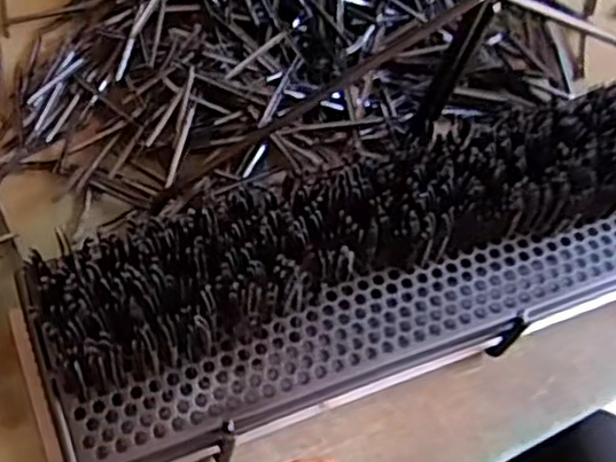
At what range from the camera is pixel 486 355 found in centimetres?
60.0

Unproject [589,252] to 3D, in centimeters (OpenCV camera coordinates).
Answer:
(19.3, 1.2, 59.1)

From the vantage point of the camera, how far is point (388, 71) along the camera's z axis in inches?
27.51

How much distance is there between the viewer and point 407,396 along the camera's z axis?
0.578m

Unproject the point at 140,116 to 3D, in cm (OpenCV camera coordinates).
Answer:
(-14.3, -9.7, 63.5)

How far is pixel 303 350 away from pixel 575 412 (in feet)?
0.695

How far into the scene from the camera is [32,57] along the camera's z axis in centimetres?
66.3

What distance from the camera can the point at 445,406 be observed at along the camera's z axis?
0.581 meters

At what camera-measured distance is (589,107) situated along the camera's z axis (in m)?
0.587

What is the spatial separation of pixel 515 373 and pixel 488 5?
268 millimetres

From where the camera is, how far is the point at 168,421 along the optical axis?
0.473 m

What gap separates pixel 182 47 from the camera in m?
0.659

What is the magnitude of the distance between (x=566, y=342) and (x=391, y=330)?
0.530ft

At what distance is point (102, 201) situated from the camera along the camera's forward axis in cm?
60.6

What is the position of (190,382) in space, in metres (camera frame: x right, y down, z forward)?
(-0.074, 0.091, 0.481)

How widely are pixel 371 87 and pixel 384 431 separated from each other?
290 millimetres
